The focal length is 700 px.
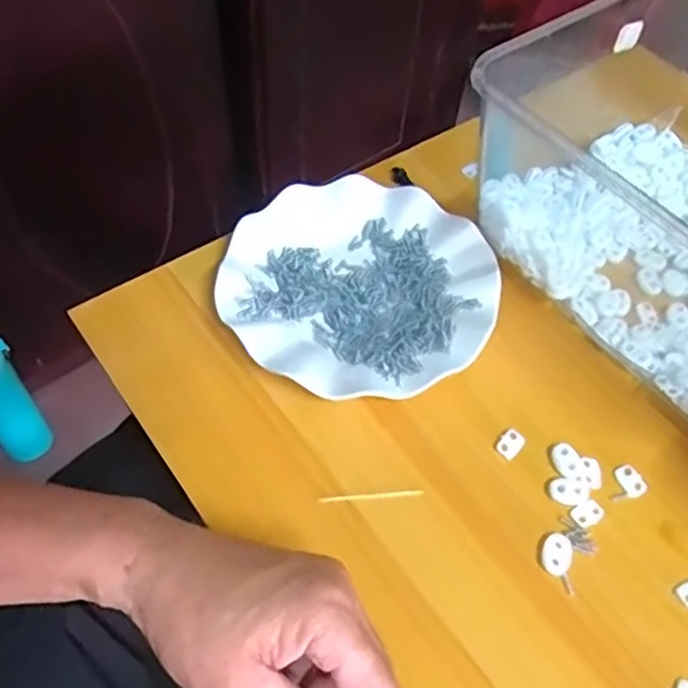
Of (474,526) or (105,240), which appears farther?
(105,240)

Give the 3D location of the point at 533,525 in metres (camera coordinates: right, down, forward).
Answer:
(0.109, 0.105, 0.404)

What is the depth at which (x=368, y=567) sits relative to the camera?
0.40 meters

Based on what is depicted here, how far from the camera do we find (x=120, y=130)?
86.6 cm

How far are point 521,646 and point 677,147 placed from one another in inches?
16.40

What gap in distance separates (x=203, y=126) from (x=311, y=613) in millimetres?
753

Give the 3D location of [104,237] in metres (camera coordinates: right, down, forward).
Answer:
(-0.325, -0.145, 0.948)

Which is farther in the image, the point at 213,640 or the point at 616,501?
the point at 616,501

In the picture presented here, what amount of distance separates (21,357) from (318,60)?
0.55 metres

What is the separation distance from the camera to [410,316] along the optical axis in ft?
1.56

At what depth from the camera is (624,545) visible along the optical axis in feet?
1.31

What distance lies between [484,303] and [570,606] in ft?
0.64

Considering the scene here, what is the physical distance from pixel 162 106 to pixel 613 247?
589 mm

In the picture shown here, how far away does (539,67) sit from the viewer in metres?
0.46

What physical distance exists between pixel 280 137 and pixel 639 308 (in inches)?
21.39

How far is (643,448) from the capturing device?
0.44m

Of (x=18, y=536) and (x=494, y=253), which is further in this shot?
(x=494, y=253)

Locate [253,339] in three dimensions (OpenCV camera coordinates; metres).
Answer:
(-0.057, -0.003, 0.447)

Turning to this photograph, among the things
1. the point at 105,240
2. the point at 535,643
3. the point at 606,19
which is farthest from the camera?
the point at 105,240

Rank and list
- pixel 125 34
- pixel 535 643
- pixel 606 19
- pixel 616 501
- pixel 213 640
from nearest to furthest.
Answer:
pixel 213 640 < pixel 535 643 < pixel 616 501 < pixel 606 19 < pixel 125 34

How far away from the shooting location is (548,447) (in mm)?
433

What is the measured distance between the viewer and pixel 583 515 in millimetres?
409

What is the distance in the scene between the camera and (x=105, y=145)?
872 millimetres
